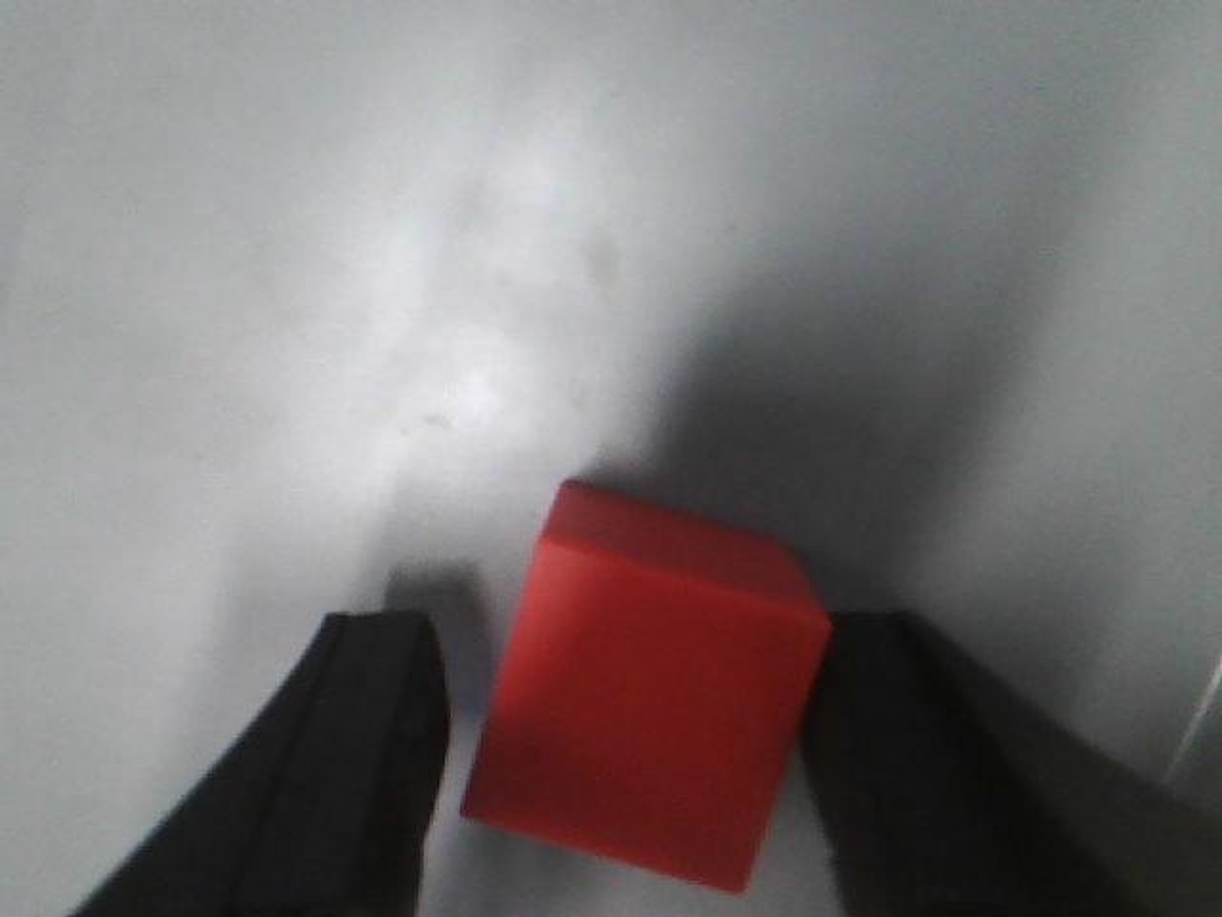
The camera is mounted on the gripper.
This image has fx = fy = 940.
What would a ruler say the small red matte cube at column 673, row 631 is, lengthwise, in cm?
4.8 cm
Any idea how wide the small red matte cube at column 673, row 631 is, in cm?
3.4 cm
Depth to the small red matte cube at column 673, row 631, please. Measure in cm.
10.6 cm
